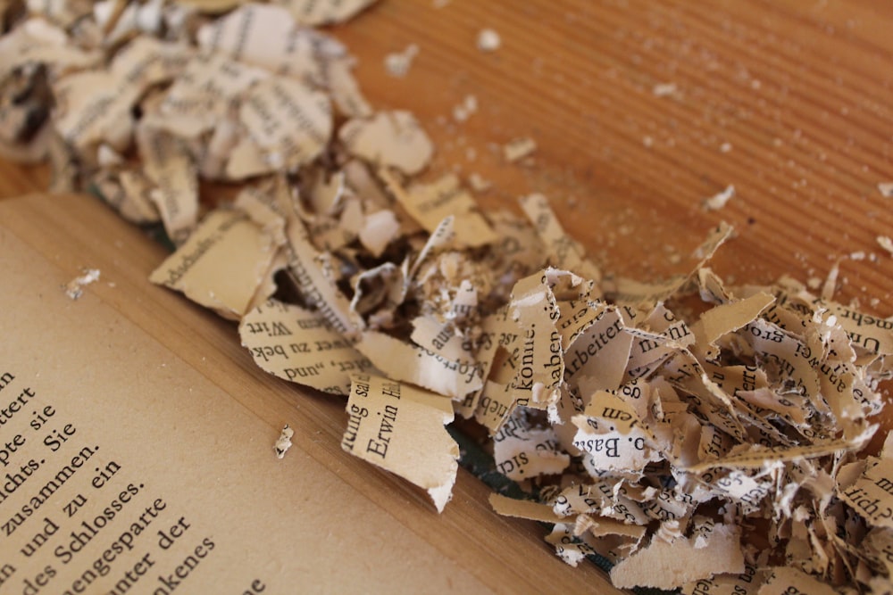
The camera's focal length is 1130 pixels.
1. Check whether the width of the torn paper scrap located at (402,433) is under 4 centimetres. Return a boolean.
True
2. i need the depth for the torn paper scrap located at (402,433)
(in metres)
0.183 metres.
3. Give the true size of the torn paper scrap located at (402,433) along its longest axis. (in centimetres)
2.3 centimetres.
